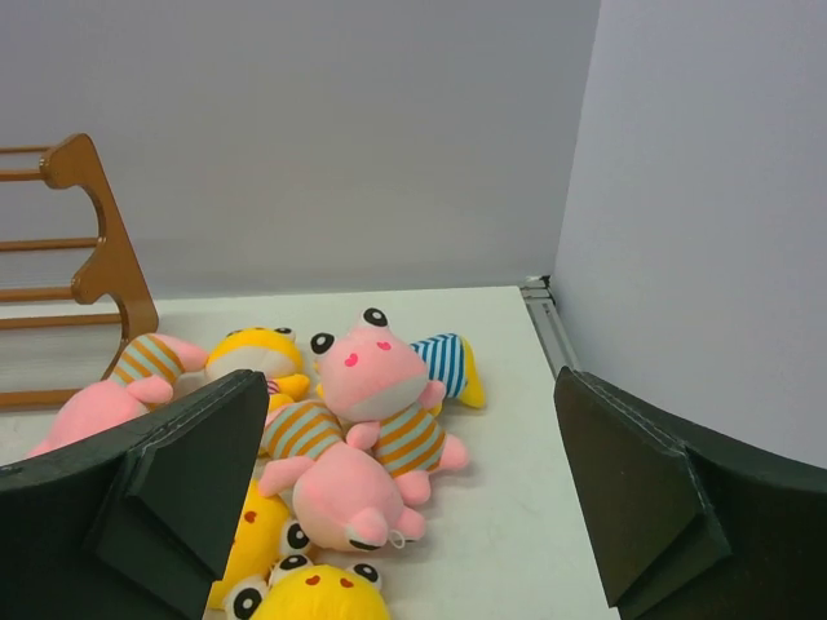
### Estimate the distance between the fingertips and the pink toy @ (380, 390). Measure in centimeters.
That's about 36.8 centimeters.

